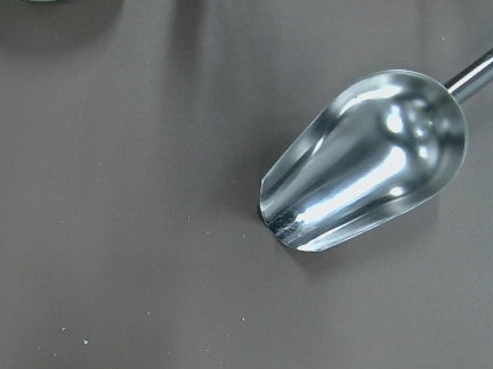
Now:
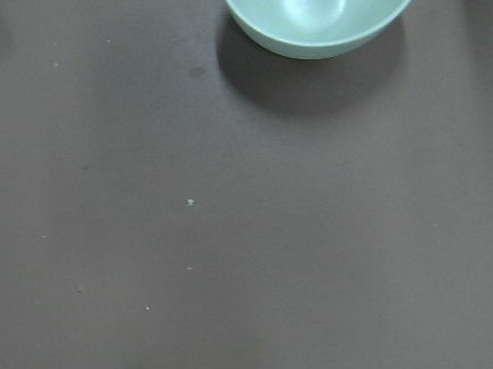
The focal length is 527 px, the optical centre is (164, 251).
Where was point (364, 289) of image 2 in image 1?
[26, 206]
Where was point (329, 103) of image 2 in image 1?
[45, 45]
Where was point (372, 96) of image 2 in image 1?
[81, 47]
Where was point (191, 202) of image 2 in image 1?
out of view
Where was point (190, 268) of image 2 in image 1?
out of view
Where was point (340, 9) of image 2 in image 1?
out of view
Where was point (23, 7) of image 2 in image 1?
out of view
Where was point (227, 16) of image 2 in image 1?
out of view
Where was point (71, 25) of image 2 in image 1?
out of view
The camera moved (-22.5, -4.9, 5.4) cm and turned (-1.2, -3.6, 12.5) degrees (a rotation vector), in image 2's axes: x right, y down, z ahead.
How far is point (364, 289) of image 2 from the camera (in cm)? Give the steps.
Match in image 1: (26, 206)
Lens distortion: small
Without the rotation = (26, 206) rotated by (1.2, 3.6, -12.5) degrees = (53, 223)
Disparity in x = 53 - 364 = -311 px
Pixels from centre = 53 - 164 = -111 px
Depth = (focal length × move right - pixels from centre × move ahead) / disparity = (527 × (-22.5) - (-111) × 5.4) / (-311) = (-11857.5 - (-599.4)) / (-311) = -11258.1 / (-311) = 36.2 cm
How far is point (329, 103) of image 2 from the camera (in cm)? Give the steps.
Match in image 1: (45, 45)
Lens distortion: small
Without the rotation = (45, 45) rotated by (1.2, 3.6, -12.5) degrees = (36, 62)
Disparity in x = 36 - 329 = -293 px
Pixels from centre = 36 - 164 = -128 px
Depth = (focal length × move right - pixels from centre × move ahead) / disparity = (527 × (-22.5) - (-128) × 5.4) / (-293) = (-11857.5 - (-691.2)) / (-293) = -11166.3 / (-293) = 38.1 cm
